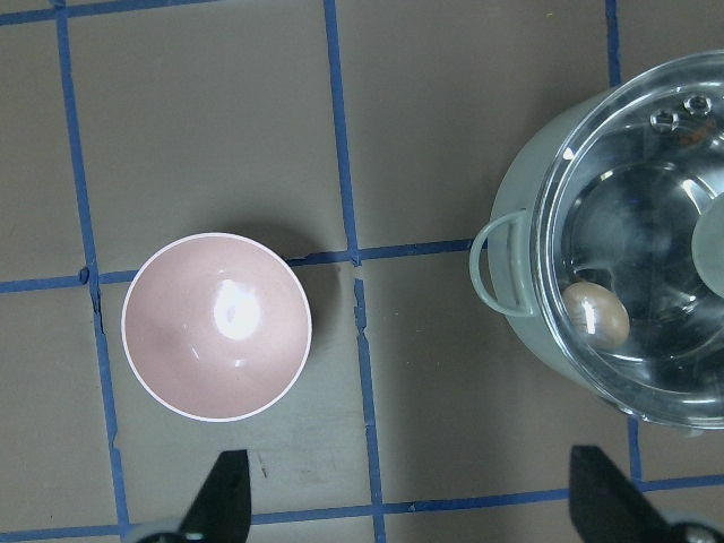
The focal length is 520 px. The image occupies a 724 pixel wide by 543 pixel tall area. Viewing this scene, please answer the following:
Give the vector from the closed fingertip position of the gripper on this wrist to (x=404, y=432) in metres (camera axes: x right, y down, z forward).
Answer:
(0.024, 0.088, 0.320)

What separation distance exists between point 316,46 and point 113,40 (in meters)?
0.180

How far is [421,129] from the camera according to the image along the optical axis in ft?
1.520

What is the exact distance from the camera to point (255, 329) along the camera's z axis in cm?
46.8

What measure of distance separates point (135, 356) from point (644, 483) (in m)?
0.459

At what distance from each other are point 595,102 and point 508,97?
5.14 inches

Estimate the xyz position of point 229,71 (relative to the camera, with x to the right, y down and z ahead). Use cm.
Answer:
(-12.0, -17.8, 46.3)

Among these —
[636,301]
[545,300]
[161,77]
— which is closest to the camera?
[545,300]

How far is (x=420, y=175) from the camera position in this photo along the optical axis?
0.466 meters

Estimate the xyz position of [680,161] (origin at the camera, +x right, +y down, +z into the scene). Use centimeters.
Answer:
(25.0, -8.9, 41.4)

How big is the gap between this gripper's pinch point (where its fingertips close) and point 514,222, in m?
0.232

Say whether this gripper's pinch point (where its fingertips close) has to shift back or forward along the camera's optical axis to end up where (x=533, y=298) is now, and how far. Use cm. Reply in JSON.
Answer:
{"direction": "forward", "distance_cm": 18.7}

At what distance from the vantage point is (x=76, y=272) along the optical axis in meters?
0.477

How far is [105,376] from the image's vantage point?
1.582 feet

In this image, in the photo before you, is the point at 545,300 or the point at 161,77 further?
the point at 161,77

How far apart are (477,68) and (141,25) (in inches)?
11.74

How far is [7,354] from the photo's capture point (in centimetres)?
48.2

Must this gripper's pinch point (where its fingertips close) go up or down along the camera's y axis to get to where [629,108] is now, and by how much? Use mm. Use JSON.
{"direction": "up", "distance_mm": 166}

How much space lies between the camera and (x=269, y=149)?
467mm

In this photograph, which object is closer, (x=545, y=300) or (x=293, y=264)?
(x=545, y=300)

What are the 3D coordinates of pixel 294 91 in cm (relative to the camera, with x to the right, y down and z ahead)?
(-6.2, -16.1, 46.3)

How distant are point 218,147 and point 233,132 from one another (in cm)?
1.9

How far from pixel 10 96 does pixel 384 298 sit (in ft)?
1.247

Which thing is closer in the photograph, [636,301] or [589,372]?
[589,372]

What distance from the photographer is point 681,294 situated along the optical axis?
424mm

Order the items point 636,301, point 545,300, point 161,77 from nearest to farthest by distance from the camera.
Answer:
point 545,300 → point 636,301 → point 161,77

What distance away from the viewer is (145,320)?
427mm
